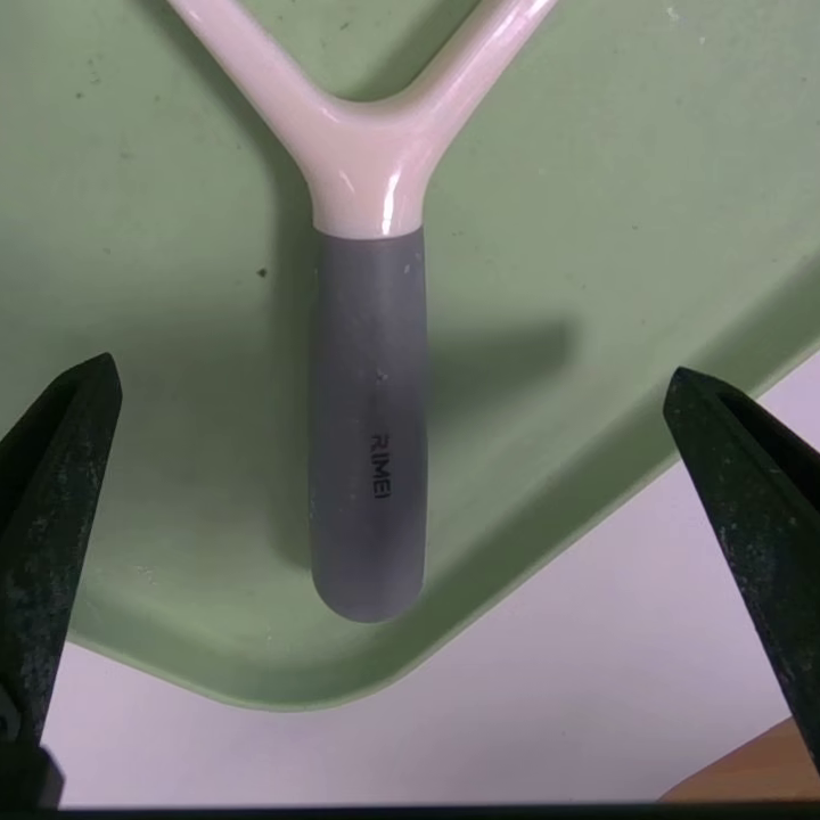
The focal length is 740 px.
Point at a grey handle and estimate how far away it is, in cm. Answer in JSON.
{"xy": [369, 322], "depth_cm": 11.3}
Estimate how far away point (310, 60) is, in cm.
10.8
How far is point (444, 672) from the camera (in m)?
0.192
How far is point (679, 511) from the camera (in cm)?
16.8
